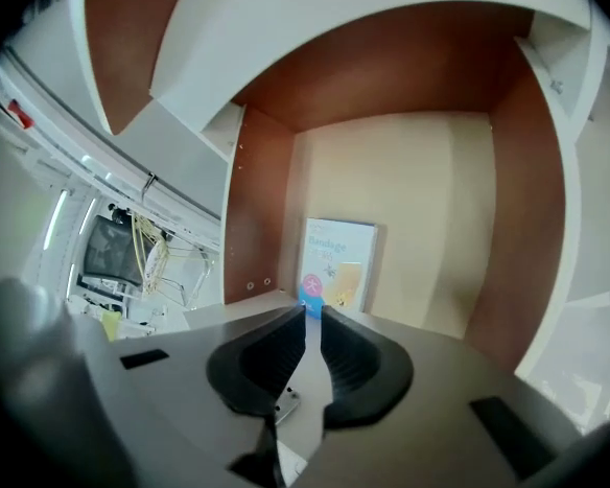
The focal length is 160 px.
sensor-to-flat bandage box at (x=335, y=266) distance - 0.178 meters
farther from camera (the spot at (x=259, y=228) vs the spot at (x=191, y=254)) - the spot at (x=191, y=254)
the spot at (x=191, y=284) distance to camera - 1.436 meters
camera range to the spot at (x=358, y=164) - 0.169 meters
